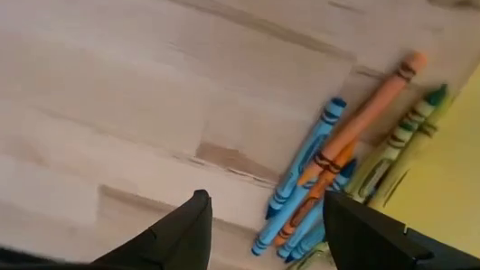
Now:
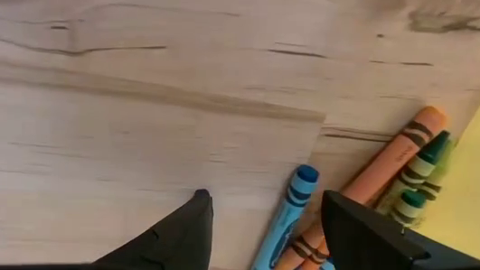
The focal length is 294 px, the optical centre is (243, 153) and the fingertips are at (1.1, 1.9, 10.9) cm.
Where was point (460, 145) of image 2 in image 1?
[456, 97]
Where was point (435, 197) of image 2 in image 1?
[432, 135]
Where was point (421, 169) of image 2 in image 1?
[423, 109]
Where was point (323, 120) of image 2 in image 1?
[355, 61]
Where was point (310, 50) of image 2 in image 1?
[354, 6]
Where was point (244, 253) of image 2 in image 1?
[285, 156]
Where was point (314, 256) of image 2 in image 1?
[330, 167]
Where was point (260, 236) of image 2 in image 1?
[300, 143]
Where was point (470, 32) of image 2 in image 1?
[472, 8]
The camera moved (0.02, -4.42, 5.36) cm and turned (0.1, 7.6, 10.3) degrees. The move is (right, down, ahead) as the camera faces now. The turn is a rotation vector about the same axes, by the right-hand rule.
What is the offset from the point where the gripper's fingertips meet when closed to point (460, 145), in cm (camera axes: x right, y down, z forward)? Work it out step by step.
In image 1: (456, 97)
Lens distortion: small
Without the rotation = (456, 97) rotated by (-0.1, -7.6, -10.3) degrees = (390, 71)
Shift in y = 71 - 145 = -74 px
Pixels from centre = 71 - 153 = -82 px
Depth = (focal length * move down - pixels from centre * move ahead) / shift = (294 * (-4.42) - (-82) * 5.36) / (-74) = (-1299.48 - (-439.52)) / (-74) = -859.96 / (-74) = 11.6 cm
Right of the camera = (x - centre x) * depth / focal length = (460 - 243) * 11.6 / 294 = 8.6 cm
Down from the camera = (y - centre y) * depth / focal length = (145 - 153) * 11.6 / 294 = -0.3 cm
From the fingertips = (right, down, depth) - fingertips = (8.6, -0.3, 11.6) - (1.1, 1.9, 10.9) = (7.5, -2.2, 0.7) cm
Is that point where the fingertips would close? no
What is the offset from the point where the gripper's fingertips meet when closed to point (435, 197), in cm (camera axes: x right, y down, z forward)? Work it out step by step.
In image 1: (432, 135)
Lens distortion: small
Without the rotation = (432, 135) rotated by (-0.1, -7.6, -10.3) degrees = (375, 109)
Shift in y = 109 - 197 = -88 px
Pixels from centre = 109 - 153 = -44 px
Depth = (focal length * move down - pixels from centre * move ahead) / shift = (294 * (-4.42) - (-44) * 5.36) / (-88) = (-1299.48 - (-235.84)) / (-88) = -1063.64 / (-88) = 12.1 cm
Right of the camera = (x - centre x) * depth / focal length = (435 - 243) * 12.1 / 294 = 7.9 cm
Down from the camera = (y - centre y) * depth / focal length = (197 - 153) * 12.1 / 294 = 1.8 cm
From the fingertips = (right, down, depth) - fingertips = (7.9, 1.8, 12.1) - (1.1, 1.9, 10.9) = (6.8, -0.1, 1.2) cm
Is that point where the fingertips would close? no
